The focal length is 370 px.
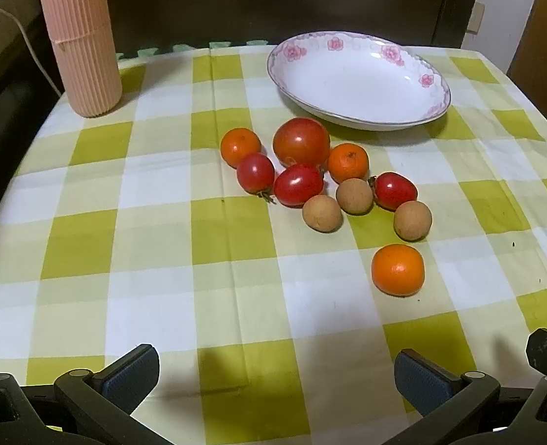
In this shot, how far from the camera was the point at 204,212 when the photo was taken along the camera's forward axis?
259 millimetres

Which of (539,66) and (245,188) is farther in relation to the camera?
(539,66)

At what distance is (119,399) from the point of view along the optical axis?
0.316 ft

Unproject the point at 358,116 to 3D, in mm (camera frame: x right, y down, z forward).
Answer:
(78, -101, 329)

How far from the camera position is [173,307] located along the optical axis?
0.21m

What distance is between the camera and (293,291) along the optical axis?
0.22 meters

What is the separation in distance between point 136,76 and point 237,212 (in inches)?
9.44

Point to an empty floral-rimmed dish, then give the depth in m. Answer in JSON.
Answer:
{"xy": [359, 80], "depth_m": 0.369}

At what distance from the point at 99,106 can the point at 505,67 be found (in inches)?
41.63

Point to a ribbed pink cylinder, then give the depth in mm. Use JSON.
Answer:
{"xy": [80, 23], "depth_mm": 249}

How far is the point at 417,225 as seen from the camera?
0.786ft

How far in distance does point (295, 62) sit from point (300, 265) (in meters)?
0.24

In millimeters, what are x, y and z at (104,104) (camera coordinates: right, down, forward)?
(-165, -120, 325)

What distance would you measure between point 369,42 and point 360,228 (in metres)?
0.26

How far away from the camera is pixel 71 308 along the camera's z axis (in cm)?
20.5

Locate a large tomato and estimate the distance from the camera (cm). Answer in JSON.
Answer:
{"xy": [301, 142], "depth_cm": 26.2}

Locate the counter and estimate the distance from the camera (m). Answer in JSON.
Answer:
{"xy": [162, 279], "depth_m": 0.224}

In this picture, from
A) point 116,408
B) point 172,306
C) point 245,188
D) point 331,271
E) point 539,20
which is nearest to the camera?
point 116,408

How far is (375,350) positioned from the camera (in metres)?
0.20

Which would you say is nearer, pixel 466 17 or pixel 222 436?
pixel 222 436

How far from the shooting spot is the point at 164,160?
0.29 metres
